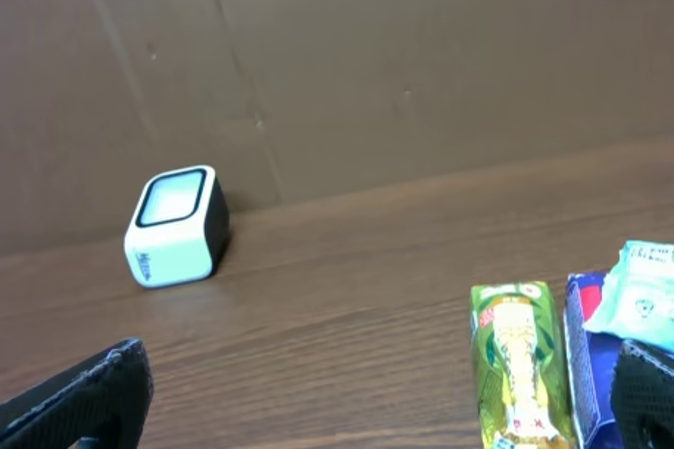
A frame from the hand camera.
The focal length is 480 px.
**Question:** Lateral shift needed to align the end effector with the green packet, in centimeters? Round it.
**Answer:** Right: 8cm.

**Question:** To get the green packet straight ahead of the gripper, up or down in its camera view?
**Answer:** Down.

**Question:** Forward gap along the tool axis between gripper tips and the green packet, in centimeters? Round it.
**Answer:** 13cm.

